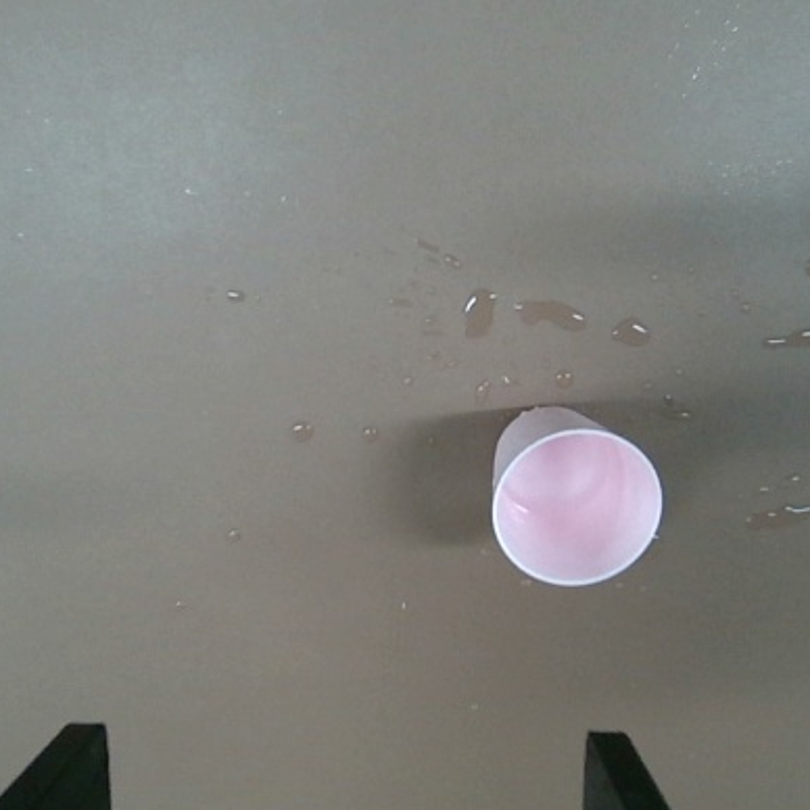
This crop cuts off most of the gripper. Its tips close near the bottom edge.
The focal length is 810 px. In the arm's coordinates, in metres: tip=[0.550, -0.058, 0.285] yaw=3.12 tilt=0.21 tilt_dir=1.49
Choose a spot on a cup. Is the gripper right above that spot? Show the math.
Cup: pixel (575, 499)
Spot straight below the gripper: (385, 428)
Offset right in the picture ≈ 0.104 m
Offset up in the picture ≈ -0.038 m
Picture right, in the arm's axes = (cos(yaw), sin(yaw)) = (cos(3.12), sin(3.12)) = (-1.000, 0.022)
Picture up, in the arm's axes = (-sin(yaw), cos(yaw)) = (-0.022, -1.000)
Move = offset right * picture right + offset up * picture up = 0.104 * (-1.000, 0.022) + (-0.038) * (-0.022, -1.000) = (-0.103, 0.040) m
Goal = tip + move = (0.550, -0.058) + (-0.103, 0.040) = (0.447, -0.018) m
Length of the move = sqrt((-0.103)^2 + 0.040^2) = 0.110 m
Lined up (within 0.02 m)? 0.110 >= 0.02, so no
